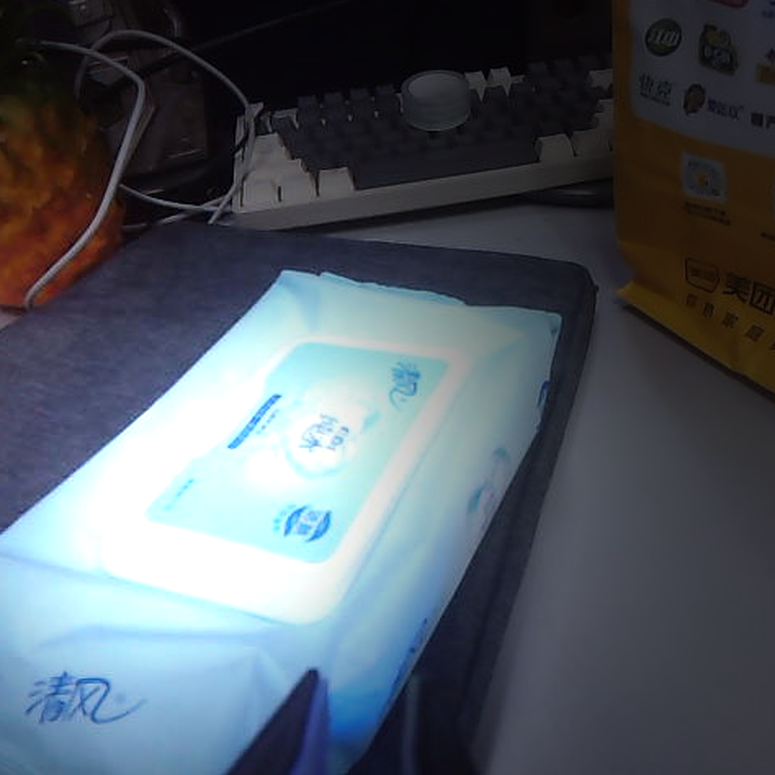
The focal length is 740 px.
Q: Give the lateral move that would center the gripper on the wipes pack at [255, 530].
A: 4.1 centimeters to the left, approximately.
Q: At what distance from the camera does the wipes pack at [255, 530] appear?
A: Around 19.8 centimeters.
